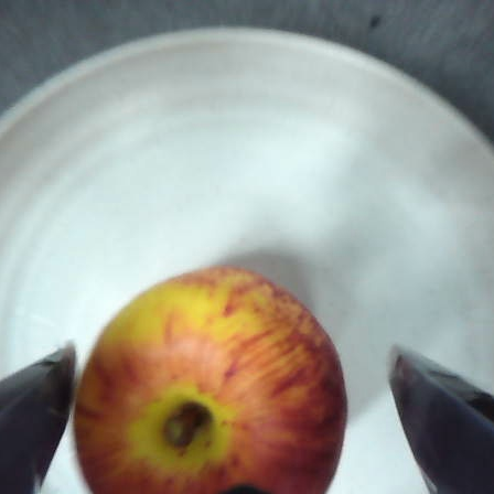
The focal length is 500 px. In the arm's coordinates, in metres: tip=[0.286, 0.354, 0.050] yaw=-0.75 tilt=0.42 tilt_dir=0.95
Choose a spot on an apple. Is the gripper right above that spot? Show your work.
Apple: at (211, 388)
Where the gripper would land: (235, 359)
Offset right in the image: about -0.004 m
Offset up in the image: about -0.002 m
Image right, in the arm's axes = (cos(yaw), sin(yaw)) = (cos(-0.75), sin(-0.75)) = (0.732, -0.682)
Image up, in the arm's axes = (-sin(yaw), cos(yaw)) = (0.682, 0.732)
Move = offset right * image right + offset up * image up = -0.004 * (0.732, -0.682) + (-0.002) * (0.682, 0.732) = (-0.004, 0.001) m
Goal = tip + move = (0.286, 0.354) + (-0.004, 0.001) = (0.282, 0.355) m
Distance to move = sqrt((-0.004)^2 + 0.001^2) = 0.004 m
Lined up (within 0.02 m)? 0.004 < 0.02, so yes
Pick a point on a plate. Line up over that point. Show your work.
Plate: at (279, 154)
Where the gripper would land: (235, 359)
Offset right in the image: about 0.012 m
Offset up in the image: about 0.066 m
Image right, in the arm's axes = (cos(yaw), sin(yaw)) = (cos(-0.75), sin(-0.75)) = (0.732, -0.682)
Image up, in the arm's axes = (-sin(yaw), cos(yaw)) = (0.682, 0.732)
Move = offset right * image right + offset up * image up = 0.012 * (0.732, -0.682) + 0.066 * (0.682, 0.732) = (0.054, 0.040) m
Goal = tip + move = (0.286, 0.354) + (0.054, 0.040) = (0.340, 0.394) m
Distance to move = sqrt(0.054^2 + 0.040^2) = 0.067 m
Lined up before the move (within 0.02 m)? 0.067 >= 0.02, so no
